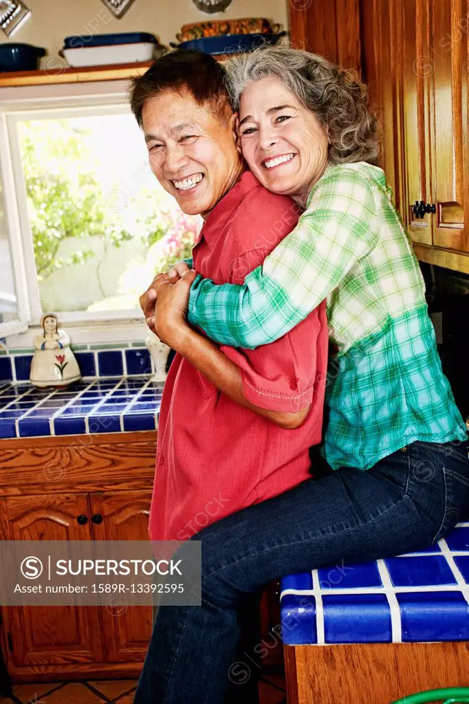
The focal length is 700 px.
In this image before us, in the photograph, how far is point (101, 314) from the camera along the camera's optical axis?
295cm

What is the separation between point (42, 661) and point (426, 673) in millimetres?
1745

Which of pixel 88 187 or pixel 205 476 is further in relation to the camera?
pixel 88 187

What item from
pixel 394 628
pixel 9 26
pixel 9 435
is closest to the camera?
pixel 394 628

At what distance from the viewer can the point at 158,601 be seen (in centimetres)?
123

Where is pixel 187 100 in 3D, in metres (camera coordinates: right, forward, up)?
(-0.09, 1.34, 0.48)

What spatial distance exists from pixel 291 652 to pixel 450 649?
254 millimetres

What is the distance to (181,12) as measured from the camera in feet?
8.84

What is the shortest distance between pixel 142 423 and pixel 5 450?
465 millimetres

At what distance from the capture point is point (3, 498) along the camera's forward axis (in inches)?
92.3

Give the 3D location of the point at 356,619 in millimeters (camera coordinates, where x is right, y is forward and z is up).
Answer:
(192, 1098, -420)

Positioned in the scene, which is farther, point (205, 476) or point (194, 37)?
point (194, 37)

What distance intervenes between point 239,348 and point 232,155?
420 mm

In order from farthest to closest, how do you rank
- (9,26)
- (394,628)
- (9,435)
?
1. (9,26)
2. (9,435)
3. (394,628)

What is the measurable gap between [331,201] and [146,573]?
169 cm

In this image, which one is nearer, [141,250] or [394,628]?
[394,628]

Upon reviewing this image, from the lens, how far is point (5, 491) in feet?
7.66

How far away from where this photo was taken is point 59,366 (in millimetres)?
2705

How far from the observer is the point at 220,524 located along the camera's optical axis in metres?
1.24

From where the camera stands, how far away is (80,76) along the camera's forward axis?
8.50 ft

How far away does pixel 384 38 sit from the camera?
1.81 metres

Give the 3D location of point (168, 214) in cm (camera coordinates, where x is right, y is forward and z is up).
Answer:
(-27, 288, 57)

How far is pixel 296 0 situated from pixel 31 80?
1.01 m
